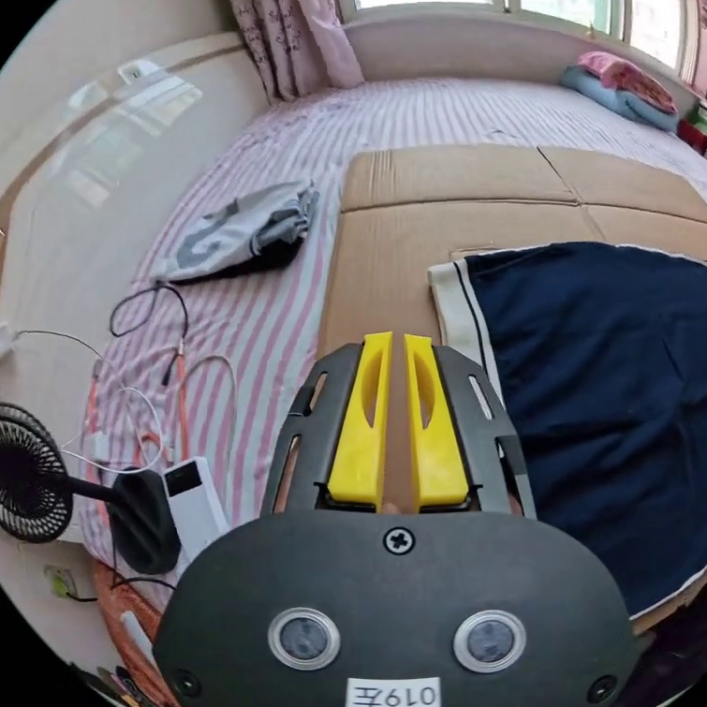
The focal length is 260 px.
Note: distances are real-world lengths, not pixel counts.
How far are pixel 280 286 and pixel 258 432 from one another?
1.276 ft

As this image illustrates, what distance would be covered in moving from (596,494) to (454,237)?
2.136 ft

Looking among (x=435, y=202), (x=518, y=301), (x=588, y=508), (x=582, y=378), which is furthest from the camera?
(x=435, y=202)

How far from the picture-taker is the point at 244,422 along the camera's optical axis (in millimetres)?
568

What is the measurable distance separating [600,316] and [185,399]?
3.363ft

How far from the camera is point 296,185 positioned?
0.747 m

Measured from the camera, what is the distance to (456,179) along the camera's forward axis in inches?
27.87

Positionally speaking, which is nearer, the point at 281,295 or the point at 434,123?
the point at 281,295

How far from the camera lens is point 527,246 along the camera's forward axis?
1.755ft

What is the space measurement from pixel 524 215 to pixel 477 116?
0.980m

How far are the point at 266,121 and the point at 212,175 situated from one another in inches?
31.55

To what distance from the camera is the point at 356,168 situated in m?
0.870

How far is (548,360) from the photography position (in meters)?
0.406

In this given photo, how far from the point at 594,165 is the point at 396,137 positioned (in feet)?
2.949

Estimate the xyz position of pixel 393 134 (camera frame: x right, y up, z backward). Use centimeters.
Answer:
(15.8, 103.7, -97.7)

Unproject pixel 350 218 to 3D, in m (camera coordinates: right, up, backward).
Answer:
(-0.017, 0.406, -0.737)

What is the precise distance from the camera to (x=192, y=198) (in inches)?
42.75

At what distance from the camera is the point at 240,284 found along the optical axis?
751 mm

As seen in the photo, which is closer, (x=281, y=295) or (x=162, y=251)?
(x=281, y=295)

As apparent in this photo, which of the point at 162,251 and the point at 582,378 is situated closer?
the point at 582,378

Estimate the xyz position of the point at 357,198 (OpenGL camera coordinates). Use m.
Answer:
(0.001, 0.502, -0.774)

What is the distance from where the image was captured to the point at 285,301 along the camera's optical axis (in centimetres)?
68.0

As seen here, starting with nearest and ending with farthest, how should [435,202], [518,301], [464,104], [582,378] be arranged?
[582,378]
[518,301]
[435,202]
[464,104]
